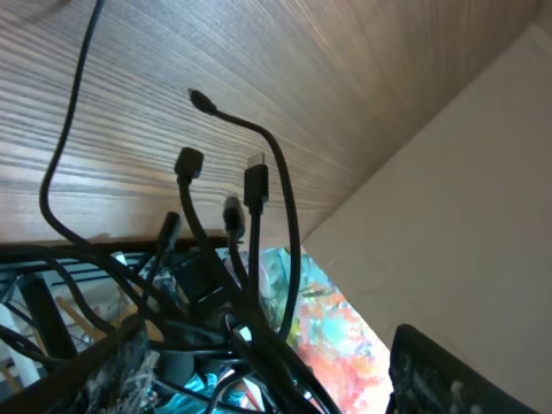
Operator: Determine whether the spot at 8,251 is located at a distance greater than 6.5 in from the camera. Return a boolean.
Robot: true
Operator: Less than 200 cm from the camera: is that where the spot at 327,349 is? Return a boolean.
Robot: false
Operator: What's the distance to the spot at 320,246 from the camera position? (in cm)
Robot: 106.7
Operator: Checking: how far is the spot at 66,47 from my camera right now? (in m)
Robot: 0.257
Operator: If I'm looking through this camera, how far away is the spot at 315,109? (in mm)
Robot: 536
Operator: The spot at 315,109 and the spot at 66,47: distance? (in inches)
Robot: 13.6
